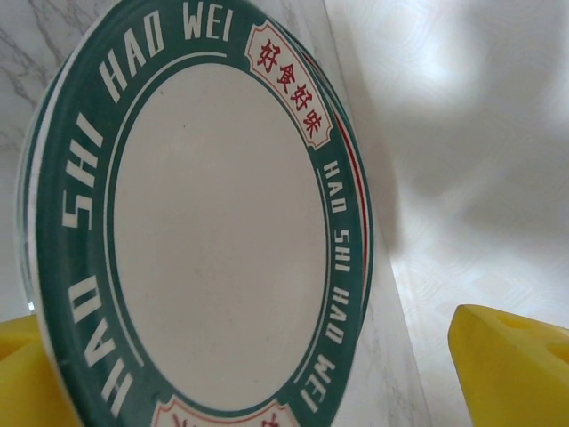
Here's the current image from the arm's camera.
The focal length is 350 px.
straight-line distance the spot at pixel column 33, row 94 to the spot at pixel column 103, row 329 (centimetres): 8.7
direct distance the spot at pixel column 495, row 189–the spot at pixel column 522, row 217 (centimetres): 2.9
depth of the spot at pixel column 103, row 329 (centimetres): 8.7
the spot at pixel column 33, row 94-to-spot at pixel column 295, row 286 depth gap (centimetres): 6.3
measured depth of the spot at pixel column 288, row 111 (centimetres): 18.0
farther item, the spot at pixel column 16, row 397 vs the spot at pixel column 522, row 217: spot at pixel column 522, row 217
